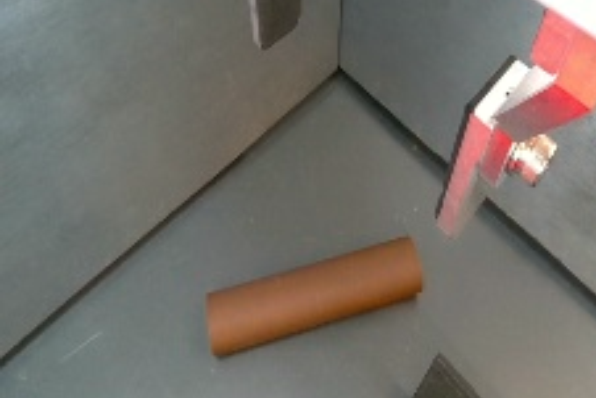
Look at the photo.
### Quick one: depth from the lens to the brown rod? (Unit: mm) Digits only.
282

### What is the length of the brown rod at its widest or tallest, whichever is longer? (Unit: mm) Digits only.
148

